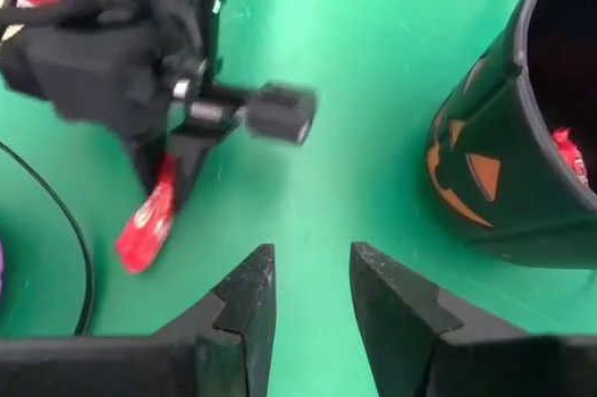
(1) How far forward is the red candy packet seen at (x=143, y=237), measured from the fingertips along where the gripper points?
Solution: 128 mm
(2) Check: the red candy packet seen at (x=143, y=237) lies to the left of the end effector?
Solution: yes
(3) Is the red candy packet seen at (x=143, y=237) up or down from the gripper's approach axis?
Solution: down
